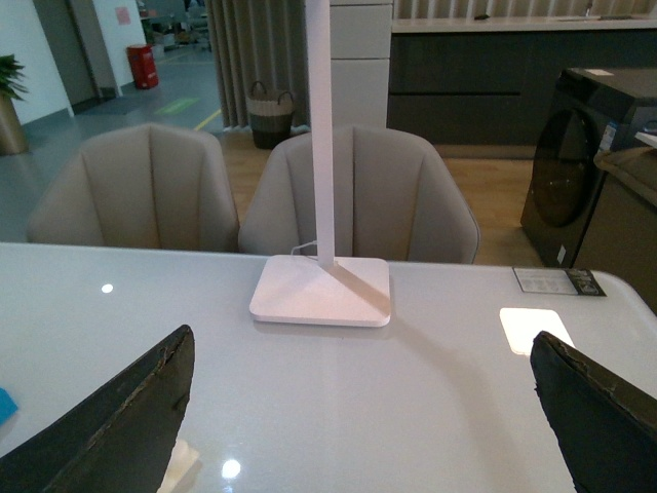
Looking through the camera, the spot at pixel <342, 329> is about 635 millimeters away.
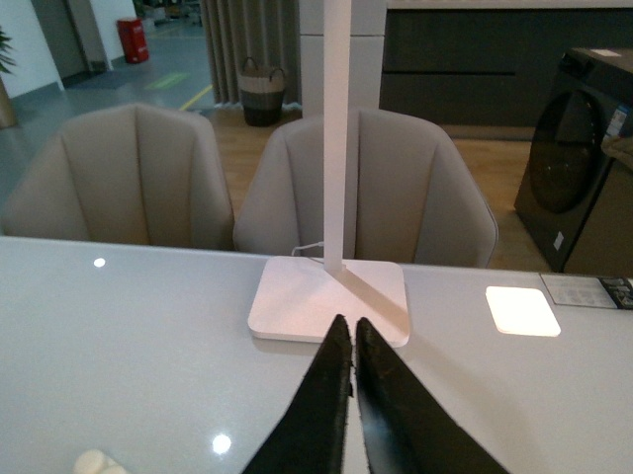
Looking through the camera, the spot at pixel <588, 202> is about 1539 millimeters away.
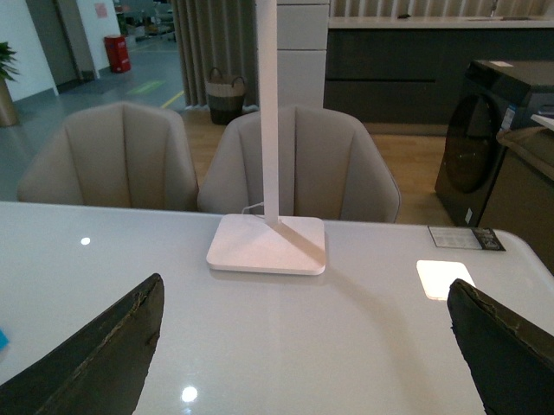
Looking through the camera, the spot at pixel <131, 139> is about 948 millimeters away.
